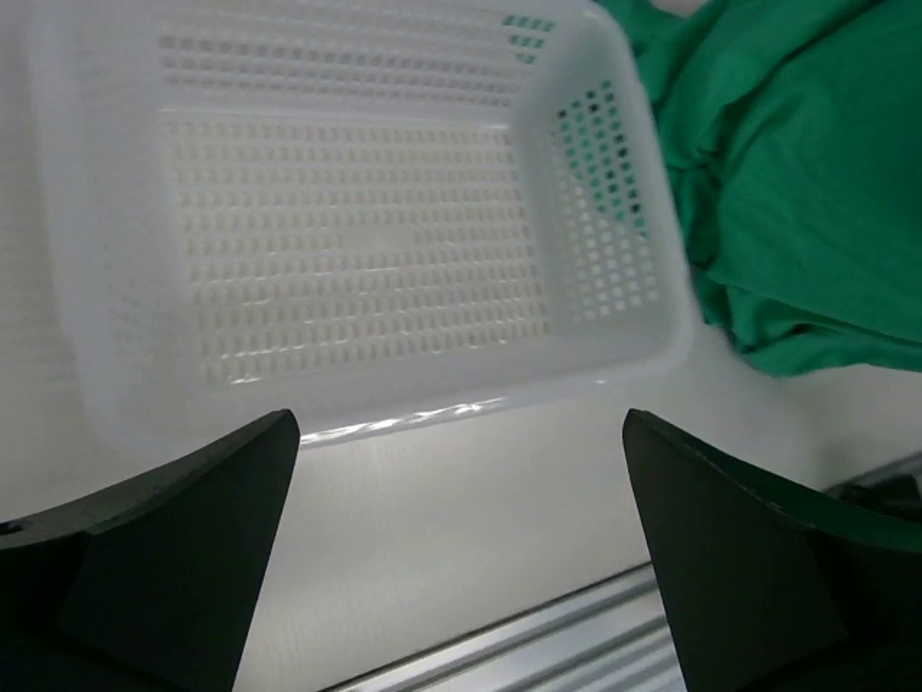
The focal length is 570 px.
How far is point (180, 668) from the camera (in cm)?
9.0
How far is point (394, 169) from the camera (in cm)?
41.2
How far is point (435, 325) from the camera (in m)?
0.407
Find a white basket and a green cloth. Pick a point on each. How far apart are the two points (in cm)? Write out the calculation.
White basket: pixel (360, 215), depth ~ 39.7 cm
Green cloth: pixel (785, 100), depth ~ 43.0 cm
Difference in the image plane ~ 33.5 cm
Depth difference = 43.0 - 39.7 = 3.3 cm
Total distance = sqrt(difference in the image plane**2 + depth difference**2) = sqrt(33.5**2 + 3.3**2) = 33.7 cm
